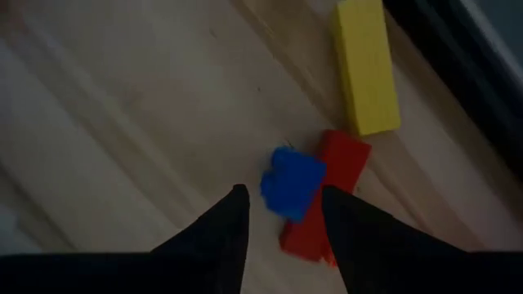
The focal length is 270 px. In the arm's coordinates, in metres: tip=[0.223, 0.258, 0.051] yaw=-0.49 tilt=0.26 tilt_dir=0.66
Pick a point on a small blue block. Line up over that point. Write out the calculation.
Small blue block: at (292, 181)
Where the gripper would land: (276, 178)
Error right in the image ≈ 0.009 m
Error up in the image ≈ -0.001 m
Image right, in the arm's axes = (cos(yaw), sin(yaw)) = (cos(-0.49), sin(-0.49)) = (0.882, -0.471)
Image up, in the arm's axes = (-sin(yaw), cos(yaw)) = (0.471, 0.882)
Move = error right * image right + error up * image up = 0.009 * (0.882, -0.471) + (-0.001) * (0.471, 0.882) = (0.007, -0.005) m
New position = tip + move = (0.223, 0.258) + (0.007, -0.005) = (0.230, 0.253) m
Length of the move = sqrt(0.007^2 + (-0.005)^2) = 0.009 m
Already lined up (within 0.02 m)? 0.009 < 0.02, so yes
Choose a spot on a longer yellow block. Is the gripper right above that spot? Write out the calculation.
Longer yellow block: at (367, 65)
Where the gripper would land: (276, 178)
Error right in the image ≈ 0.050 m
Error up in the image ≈ 0.061 m
Image right, in the arm's axes = (cos(yaw), sin(yaw)) = (cos(-0.49), sin(-0.49)) = (0.882, -0.471)
Image up, in the arm's axes = (-sin(yaw), cos(yaw)) = (0.471, 0.882)
Move = error right * image right + error up * image up = 0.050 * (0.882, -0.471) + 0.061 * (0.471, 0.882) = (0.073, 0.030) m
New position = tip + move = (0.223, 0.258) + (0.073, 0.030) = (0.296, 0.288) m
Length of the move = sqrt(0.073^2 + 0.030^2) = 0.079 m
Lined up (within 0.02 m)? 0.079 >= 0.02, so no
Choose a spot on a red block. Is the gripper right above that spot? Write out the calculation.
Red block: at (337, 164)
Where the gripper would land: (276, 178)
Error right in the image ≈ 0.035 m
Error up in the image ≈ 0.006 m
Image right, in the arm's axes = (cos(yaw), sin(yaw)) = (cos(-0.49), sin(-0.49)) = (0.882, -0.471)
Image up, in the arm's axes = (-sin(yaw), cos(yaw)) = (0.471, 0.882)
Move = error right * image right + error up * image up = 0.035 * (0.882, -0.471) + 0.006 * (0.471, 0.882) = (0.034, -0.011) m
New position = tip + move = (0.223, 0.258) + (0.034, -0.011) = (0.257, 0.247) m
Length of the move = sqrt(0.034^2 + (-0.011)^2) = 0.036 m
Lined up (within 0.02 m)? 0.036 >= 0.02, so no
